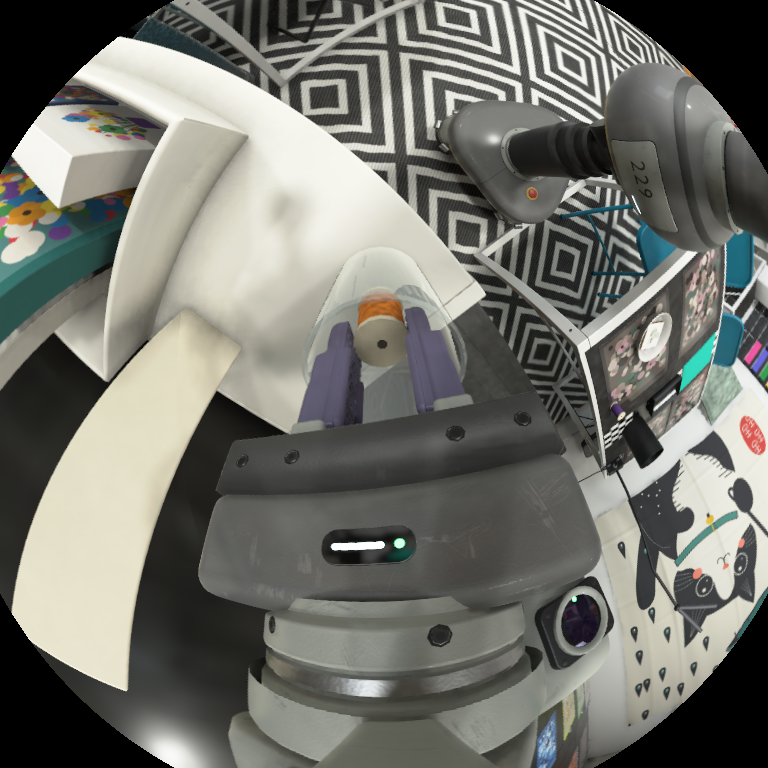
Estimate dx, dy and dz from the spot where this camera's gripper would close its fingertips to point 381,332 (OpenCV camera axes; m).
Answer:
(0.000, 0.001, -0.012)

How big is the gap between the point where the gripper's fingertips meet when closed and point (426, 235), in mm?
96

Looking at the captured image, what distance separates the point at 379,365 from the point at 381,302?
0.038 meters

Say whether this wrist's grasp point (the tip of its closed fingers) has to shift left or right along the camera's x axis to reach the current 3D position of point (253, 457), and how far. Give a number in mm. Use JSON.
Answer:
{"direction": "left", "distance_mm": 37}

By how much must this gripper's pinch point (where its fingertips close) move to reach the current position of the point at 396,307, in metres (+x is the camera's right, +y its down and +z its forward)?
(0.009, -0.018, 0.004)

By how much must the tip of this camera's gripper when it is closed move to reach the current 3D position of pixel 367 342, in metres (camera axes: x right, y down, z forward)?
(-0.008, 0.006, -0.008)

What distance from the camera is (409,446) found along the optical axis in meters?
0.062

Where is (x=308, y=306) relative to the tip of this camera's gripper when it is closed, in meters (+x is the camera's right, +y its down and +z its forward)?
(-0.064, -0.039, 0.064)

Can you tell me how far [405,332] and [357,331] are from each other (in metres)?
0.026

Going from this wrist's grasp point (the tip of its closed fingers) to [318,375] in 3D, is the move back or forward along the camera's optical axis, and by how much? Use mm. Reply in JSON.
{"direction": "back", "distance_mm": 42}

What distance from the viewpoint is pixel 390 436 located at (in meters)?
0.065

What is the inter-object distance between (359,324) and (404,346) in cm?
2.8

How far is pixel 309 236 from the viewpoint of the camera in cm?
17.5

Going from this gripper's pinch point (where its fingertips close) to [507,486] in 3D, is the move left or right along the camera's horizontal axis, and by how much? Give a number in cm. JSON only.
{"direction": "right", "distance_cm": 2.7}

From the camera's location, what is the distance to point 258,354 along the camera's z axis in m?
0.244

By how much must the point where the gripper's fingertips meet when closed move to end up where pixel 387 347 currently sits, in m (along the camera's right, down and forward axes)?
(0.003, 0.008, -0.006)

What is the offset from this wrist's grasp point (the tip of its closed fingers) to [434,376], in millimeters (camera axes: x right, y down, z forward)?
(19, 26, -59)

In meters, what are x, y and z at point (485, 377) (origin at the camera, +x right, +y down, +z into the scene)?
(0.377, -0.024, 0.930)

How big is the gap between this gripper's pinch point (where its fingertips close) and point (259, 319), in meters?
0.136

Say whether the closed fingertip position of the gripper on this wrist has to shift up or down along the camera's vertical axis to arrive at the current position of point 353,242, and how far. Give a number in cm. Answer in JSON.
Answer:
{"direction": "up", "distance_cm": 8.0}
